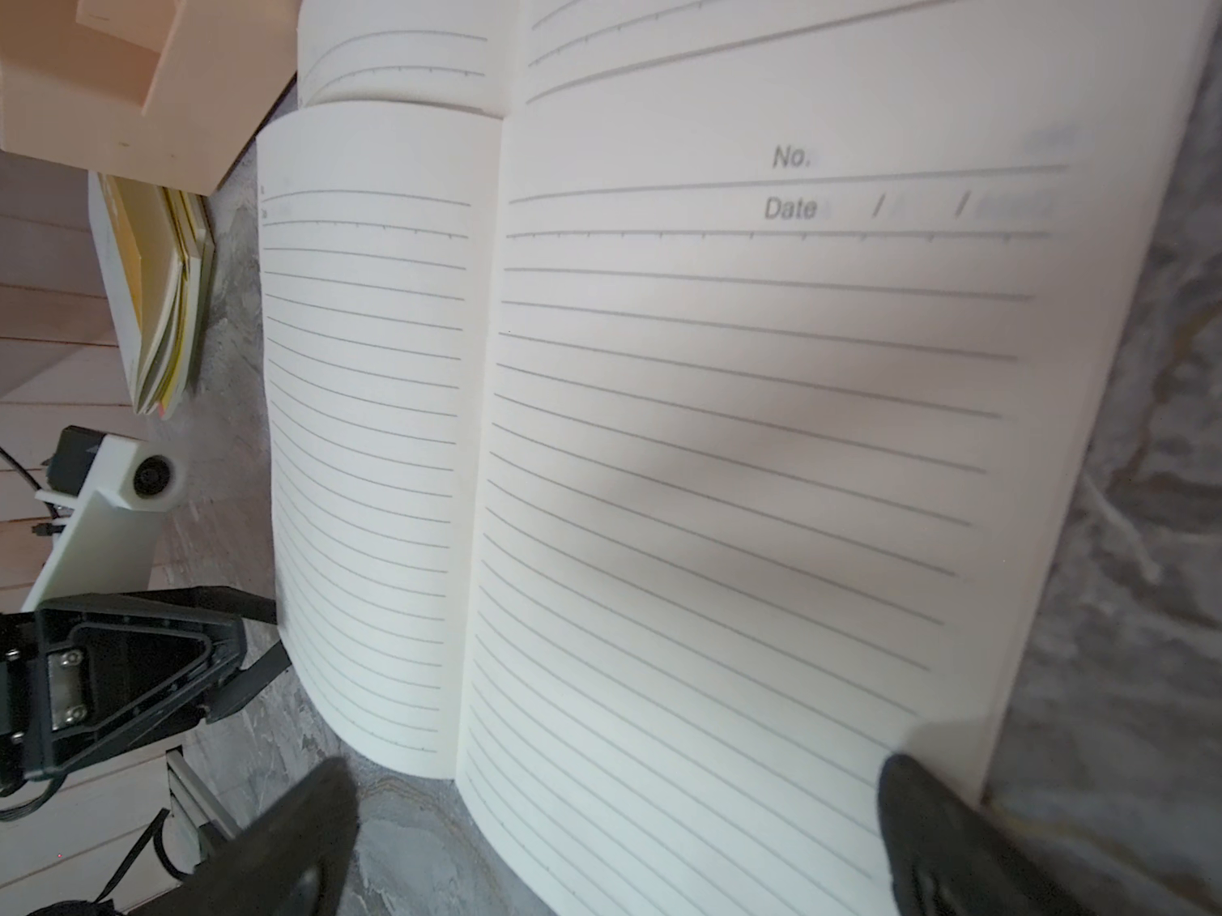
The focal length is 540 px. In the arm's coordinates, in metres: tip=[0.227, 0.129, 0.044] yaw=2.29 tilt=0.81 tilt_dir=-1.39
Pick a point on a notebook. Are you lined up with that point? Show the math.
Notebook: pixel (717, 465)
Spot straight below the gripper: (733, 712)
Gap right in the picture: about -0.004 m
Gap up in the picture: about 0.051 m
Picture right, in the arm's axes = (cos(yaw), sin(yaw)) = (cos(2.29), sin(2.29)) = (-0.659, 0.752)
Picture up, in the arm's axes = (-sin(yaw), cos(yaw)) = (-0.752, -0.659)
Move = gap right * picture right + gap up * picture up = -0.004 * (-0.659, 0.752) + 0.051 * (-0.752, -0.659) = (-0.036, -0.037) m
Goal = tip + move = (0.227, 0.129) + (-0.036, -0.037) = (0.191, 0.092) m
Distance to move = sqrt((-0.036)^2 + (-0.037)^2) = 0.052 m
Lined up (within 0.02 m)? 0.052 >= 0.02, so no
